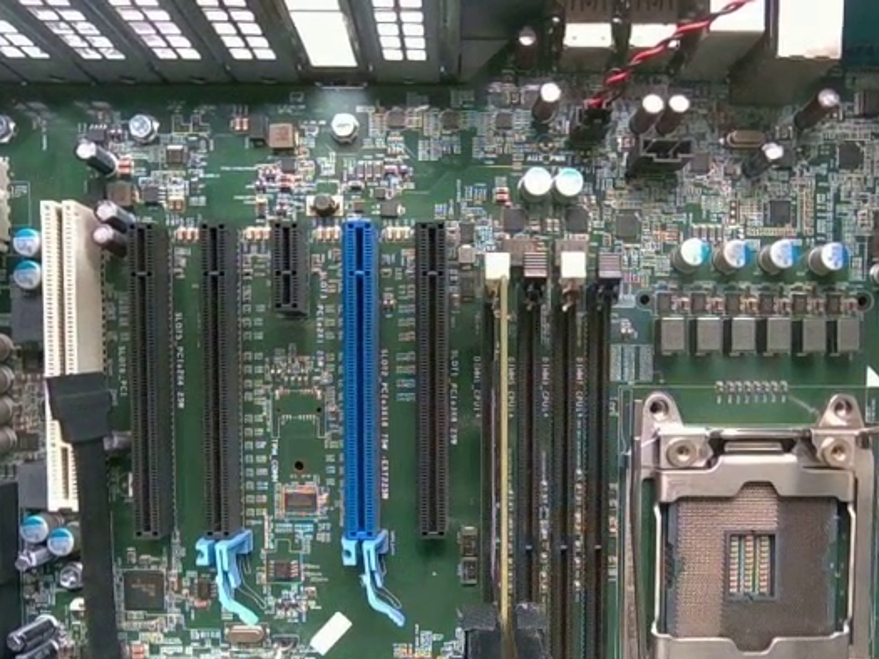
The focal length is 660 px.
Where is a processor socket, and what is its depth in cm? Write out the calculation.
Position in the image: (755, 554)
Endpoints: (623, 558), (871, 562)
Size in pixels = √((871 − 623)² + (562 − 558)²) = 248 px
True size ≈ 7.6 cm
Depth = focal length × true size ÷ size in pixels = 660 × 7.6 ÷ 248 = 20.2 cm
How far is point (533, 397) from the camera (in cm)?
19.4
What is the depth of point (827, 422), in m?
0.197
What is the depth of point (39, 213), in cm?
19.1
